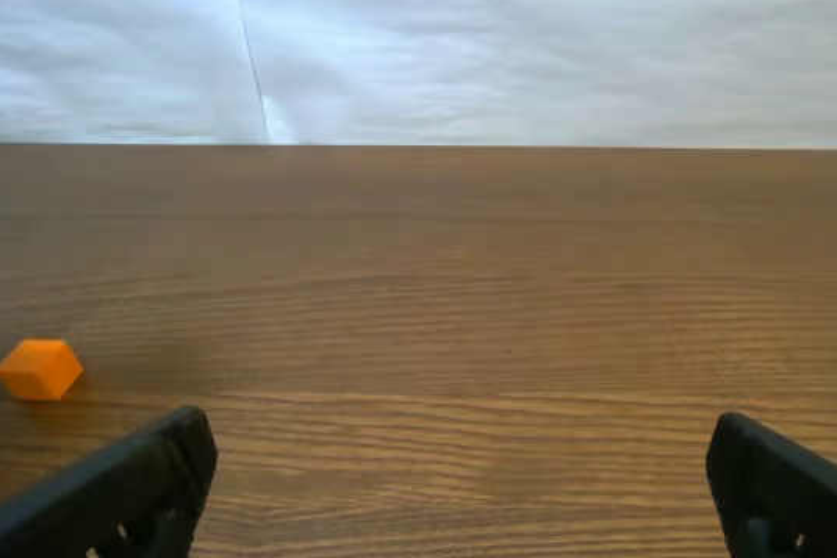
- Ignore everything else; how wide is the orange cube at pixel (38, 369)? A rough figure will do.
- 43 millimetres
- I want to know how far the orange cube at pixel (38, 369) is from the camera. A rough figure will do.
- 296 millimetres
